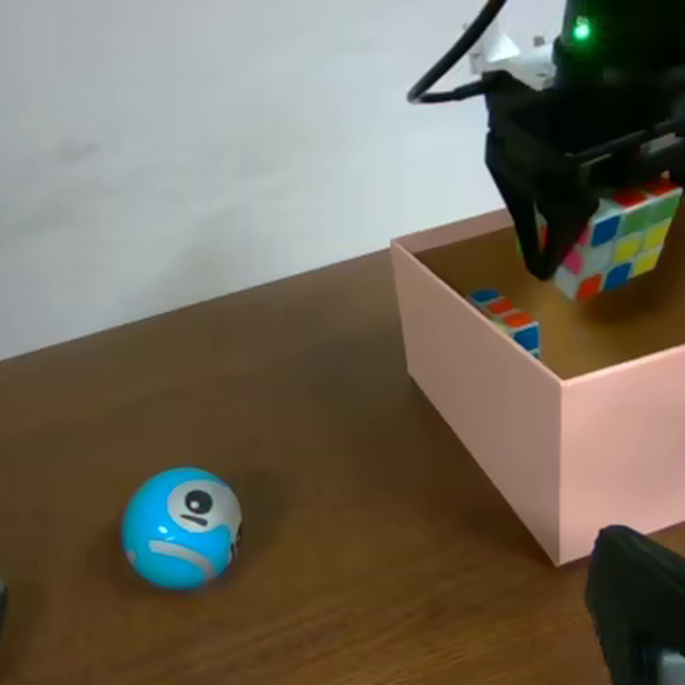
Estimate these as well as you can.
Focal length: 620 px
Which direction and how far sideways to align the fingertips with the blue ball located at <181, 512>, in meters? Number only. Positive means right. -0.055
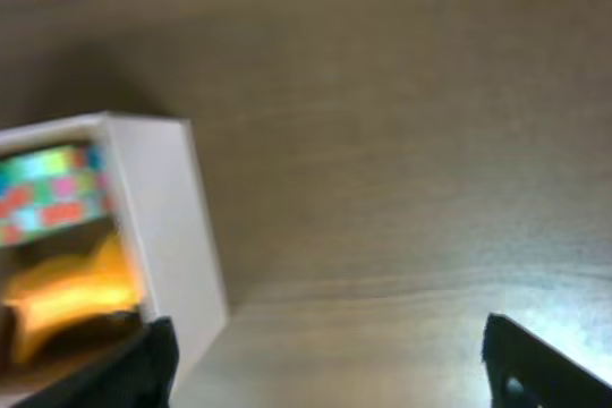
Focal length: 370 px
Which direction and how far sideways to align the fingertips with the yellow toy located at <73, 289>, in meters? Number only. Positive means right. -0.197
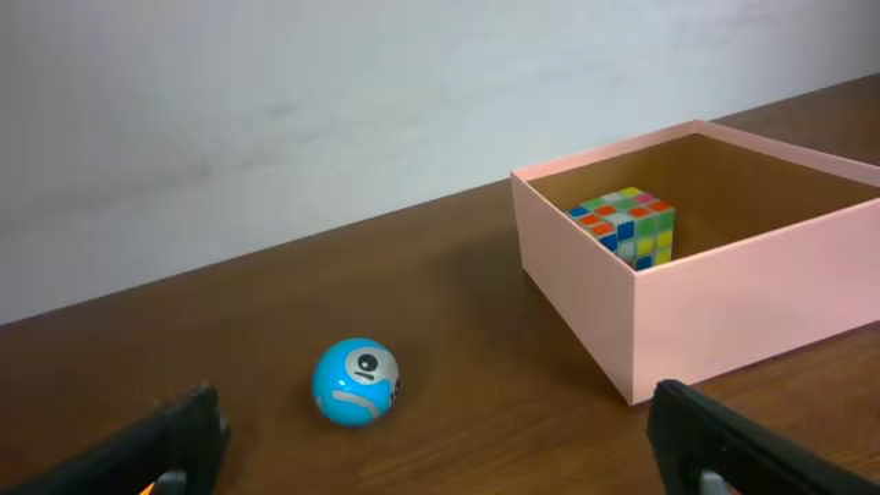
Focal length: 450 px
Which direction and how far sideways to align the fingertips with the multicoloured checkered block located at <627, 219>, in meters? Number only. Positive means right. +0.154
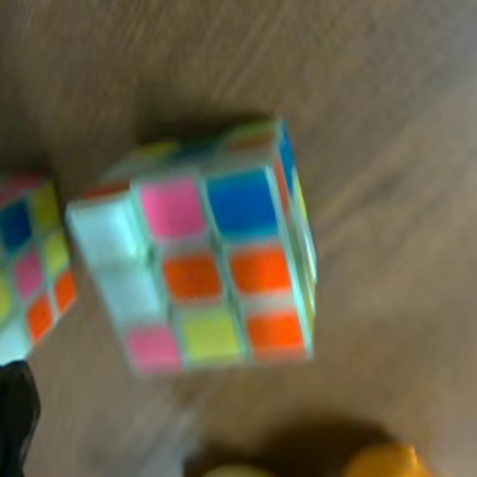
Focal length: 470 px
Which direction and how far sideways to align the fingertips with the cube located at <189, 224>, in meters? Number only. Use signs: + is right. -0.019
